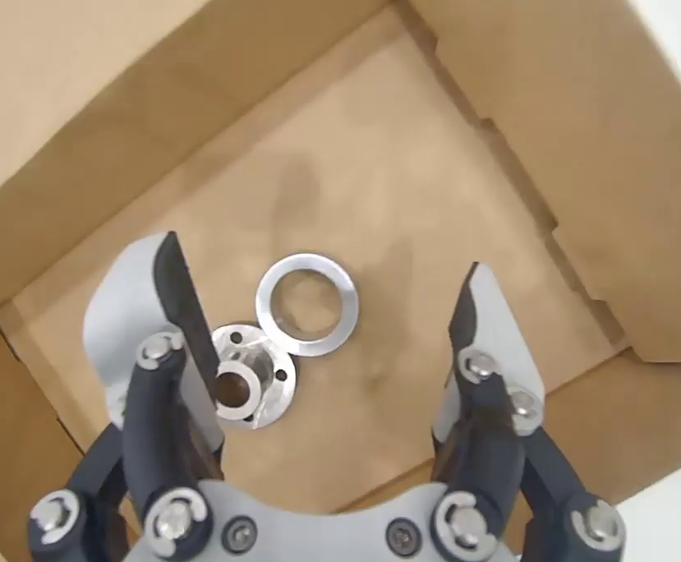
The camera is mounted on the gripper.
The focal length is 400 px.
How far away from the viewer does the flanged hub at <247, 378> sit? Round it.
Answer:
Maybe 8 inches.
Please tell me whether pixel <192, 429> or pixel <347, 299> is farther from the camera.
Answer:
It would be pixel <347, 299>.
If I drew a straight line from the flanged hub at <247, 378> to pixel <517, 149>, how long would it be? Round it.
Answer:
It's about 7 inches.
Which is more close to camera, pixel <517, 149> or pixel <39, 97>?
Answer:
That's pixel <39, 97>.
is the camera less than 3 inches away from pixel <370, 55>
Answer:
no
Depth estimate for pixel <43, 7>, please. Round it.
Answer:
It's roughly 6 inches from the lens.
